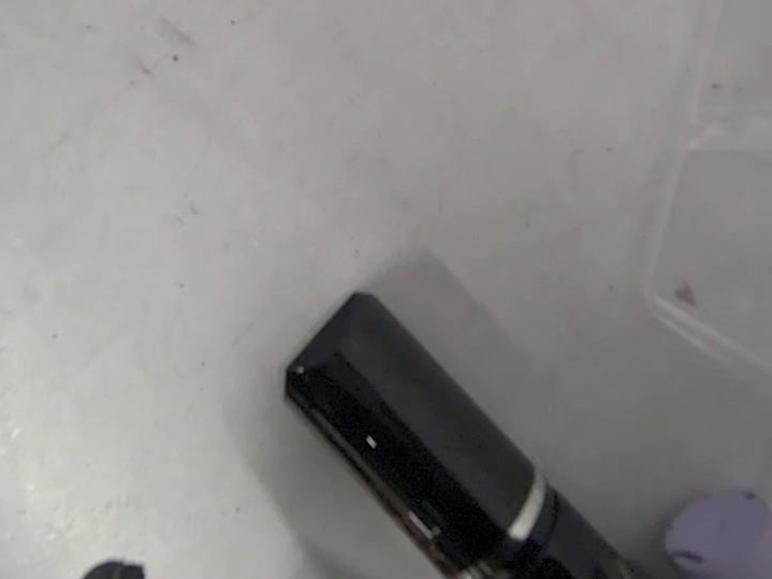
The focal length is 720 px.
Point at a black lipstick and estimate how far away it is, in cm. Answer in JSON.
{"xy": [491, 522], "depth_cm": 10.4}
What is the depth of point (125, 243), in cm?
12.1
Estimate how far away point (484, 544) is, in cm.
10.3
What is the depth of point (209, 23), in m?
0.12
